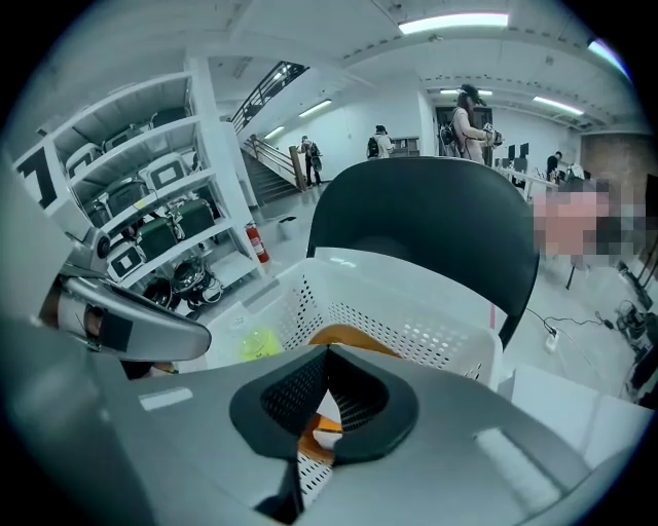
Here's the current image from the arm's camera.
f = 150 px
**Question:** What is the distance between the camera and point (192, 335)? Give it in meters.
**Answer:** 0.084 m.

**Question:** Do you think point (272, 208) or point (430, 270) is closer to the camera?
**Answer:** Point (430, 270).

**Question:** In this image, which is closer: point (290, 336) or point (460, 232)?
**Answer:** Point (460, 232).

**Question:** How far is point (208, 300) to point (460, 232)? Give it in meters.
**Answer:** 1.491 m.

**Question:** Identify the one closer to the camera: point (208, 300) or point (375, 248).
**Answer:** Point (375, 248).

**Question:** Checking: how far is point (375, 248) from point (272, 208)? Give it in meters.
**Answer:** 3.544 m.

**Question:** How far is point (192, 335) to point (290, 336)? Give it in meters.
**Answer:** 0.282 m.

